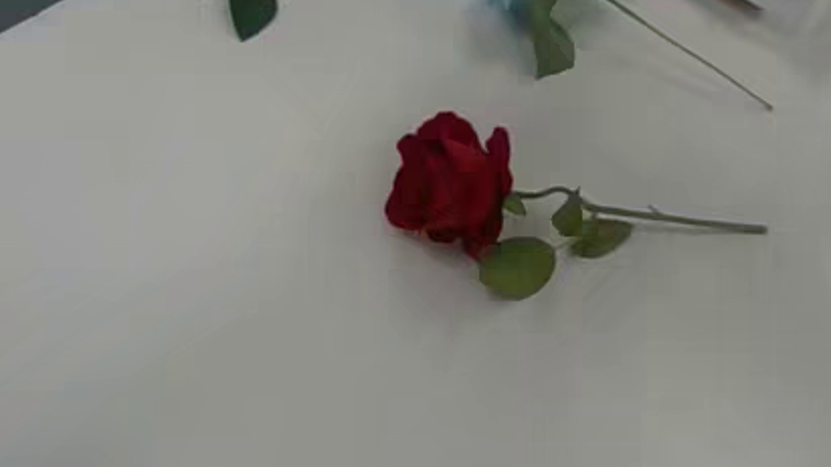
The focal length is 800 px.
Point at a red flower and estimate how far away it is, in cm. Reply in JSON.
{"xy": [443, 180], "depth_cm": 48.9}
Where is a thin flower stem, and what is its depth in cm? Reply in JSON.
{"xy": [625, 11], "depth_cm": 76.8}
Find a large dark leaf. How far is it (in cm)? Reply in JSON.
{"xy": [251, 7], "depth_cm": 61.4}
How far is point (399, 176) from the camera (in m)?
0.521
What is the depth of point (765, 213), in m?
0.658
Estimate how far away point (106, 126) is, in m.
0.518
